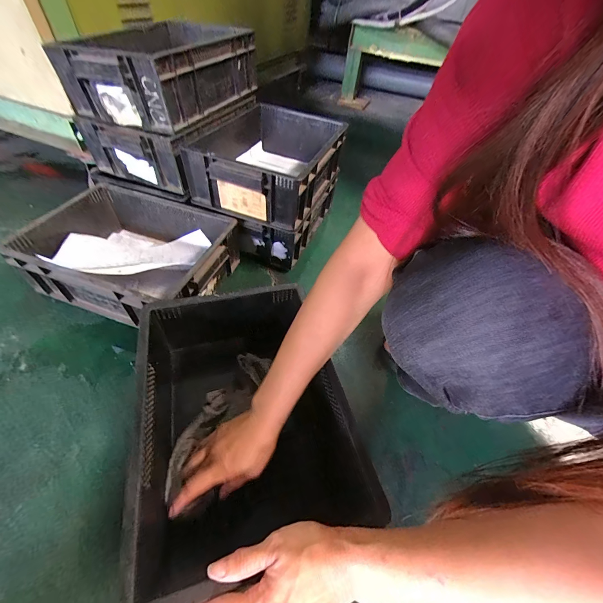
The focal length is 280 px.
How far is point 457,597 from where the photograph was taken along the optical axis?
0.610 ft

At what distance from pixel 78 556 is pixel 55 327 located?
366 mm

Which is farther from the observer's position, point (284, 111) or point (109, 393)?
point (284, 111)

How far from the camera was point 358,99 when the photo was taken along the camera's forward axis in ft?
5.20

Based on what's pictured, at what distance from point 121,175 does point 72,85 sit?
0.546ft

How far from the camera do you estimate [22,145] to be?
2.954 feet

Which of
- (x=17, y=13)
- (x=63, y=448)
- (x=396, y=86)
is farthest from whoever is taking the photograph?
(x=396, y=86)

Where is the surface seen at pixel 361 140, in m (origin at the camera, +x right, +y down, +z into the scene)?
(0.335, -0.904, 1.592)

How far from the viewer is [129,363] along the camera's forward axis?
48.4 centimetres

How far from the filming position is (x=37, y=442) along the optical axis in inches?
16.02

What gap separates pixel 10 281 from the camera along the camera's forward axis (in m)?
0.57

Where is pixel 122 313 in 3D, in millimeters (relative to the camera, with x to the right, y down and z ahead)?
(-326, 21, 518)

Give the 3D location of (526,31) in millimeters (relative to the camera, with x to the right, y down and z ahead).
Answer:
(119, -143, 151)

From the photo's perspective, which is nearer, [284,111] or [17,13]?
[17,13]

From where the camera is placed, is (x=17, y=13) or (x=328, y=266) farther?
(x=17, y=13)

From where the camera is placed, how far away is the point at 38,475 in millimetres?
382

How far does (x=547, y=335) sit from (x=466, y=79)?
160 millimetres

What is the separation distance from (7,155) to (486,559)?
1.46m

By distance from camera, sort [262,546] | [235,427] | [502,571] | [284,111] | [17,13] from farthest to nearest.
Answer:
[284,111] → [17,13] → [235,427] → [262,546] → [502,571]

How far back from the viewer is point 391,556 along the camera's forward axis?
0.21 meters

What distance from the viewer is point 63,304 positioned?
552 millimetres

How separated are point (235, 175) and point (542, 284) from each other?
0.49m

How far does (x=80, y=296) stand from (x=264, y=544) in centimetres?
52.1
